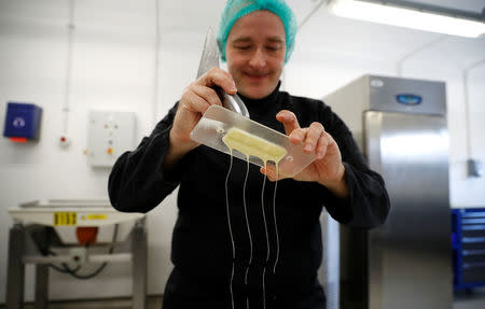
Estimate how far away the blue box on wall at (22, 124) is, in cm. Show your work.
Opposite edges: (25, 102), (25, 141)
Actual span ≈ 29.7 cm
Span in the image = 141 - 102 = 39 px
Focal length ≈ 250 px
Depth = focal length · actual span / span in the image = 250 · 29.7 / 39 = 190.4 cm
